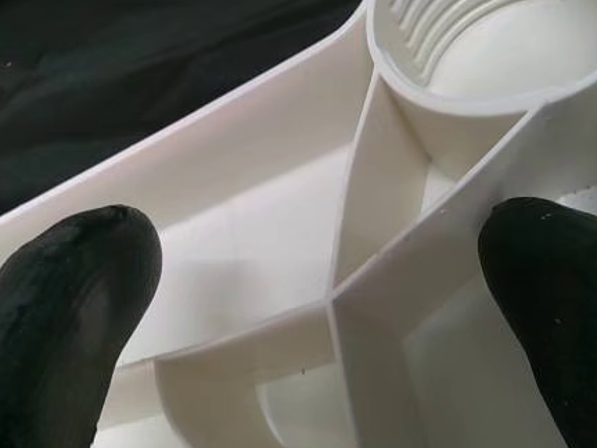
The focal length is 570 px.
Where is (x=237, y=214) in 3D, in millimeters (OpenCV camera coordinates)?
(-17, -3, 151)

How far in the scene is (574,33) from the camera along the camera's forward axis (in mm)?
111

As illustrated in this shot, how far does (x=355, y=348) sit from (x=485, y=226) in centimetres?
3.0

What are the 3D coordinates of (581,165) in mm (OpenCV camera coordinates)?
(50, -10, 102)

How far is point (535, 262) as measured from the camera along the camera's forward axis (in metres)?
0.082

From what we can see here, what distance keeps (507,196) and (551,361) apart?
0.096ft

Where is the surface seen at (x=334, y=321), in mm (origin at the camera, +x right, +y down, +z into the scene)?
(6, 17, 99)

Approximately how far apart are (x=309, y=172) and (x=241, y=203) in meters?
0.021

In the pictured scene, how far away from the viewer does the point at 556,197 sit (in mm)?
109

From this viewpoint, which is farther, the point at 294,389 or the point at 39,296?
the point at 294,389

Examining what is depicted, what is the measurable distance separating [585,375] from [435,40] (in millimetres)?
77

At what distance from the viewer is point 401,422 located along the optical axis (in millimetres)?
100

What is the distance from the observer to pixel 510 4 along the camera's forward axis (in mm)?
121

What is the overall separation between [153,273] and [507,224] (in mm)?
58

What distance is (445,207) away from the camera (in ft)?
0.311

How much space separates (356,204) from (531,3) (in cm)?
5.8

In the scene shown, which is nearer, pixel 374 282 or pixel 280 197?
pixel 374 282

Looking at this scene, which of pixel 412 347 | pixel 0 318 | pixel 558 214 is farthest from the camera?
pixel 412 347

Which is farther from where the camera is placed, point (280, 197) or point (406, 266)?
point (280, 197)

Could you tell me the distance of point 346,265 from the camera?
0.106 m

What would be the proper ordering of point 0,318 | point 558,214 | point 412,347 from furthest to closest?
1. point 412,347
2. point 558,214
3. point 0,318

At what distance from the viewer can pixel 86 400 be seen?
7.4cm

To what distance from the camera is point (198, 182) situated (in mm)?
150
